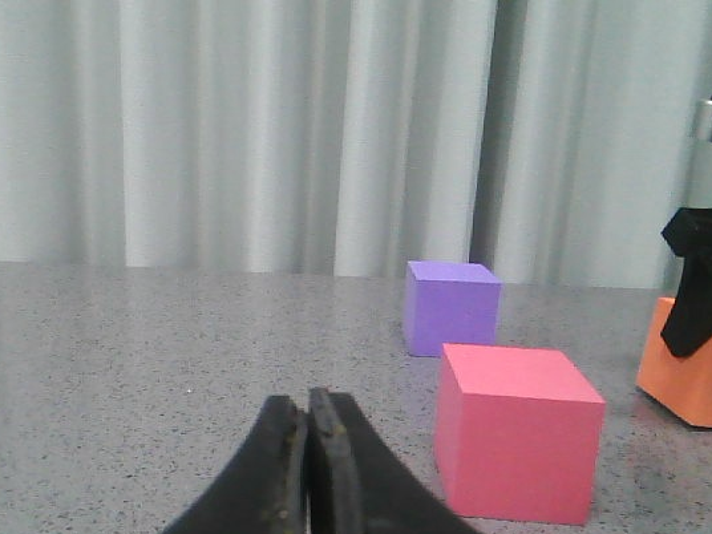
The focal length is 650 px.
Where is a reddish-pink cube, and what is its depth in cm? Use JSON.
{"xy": [517, 433], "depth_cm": 28.5}
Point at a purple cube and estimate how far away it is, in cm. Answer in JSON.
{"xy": [450, 306], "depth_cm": 47.8}
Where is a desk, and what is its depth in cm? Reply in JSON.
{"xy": [80, 400], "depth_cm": 39.9}
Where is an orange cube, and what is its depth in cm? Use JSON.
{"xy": [688, 379], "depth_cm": 39.2}
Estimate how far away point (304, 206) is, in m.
0.74
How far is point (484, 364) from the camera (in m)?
0.32
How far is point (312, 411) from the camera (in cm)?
12.2
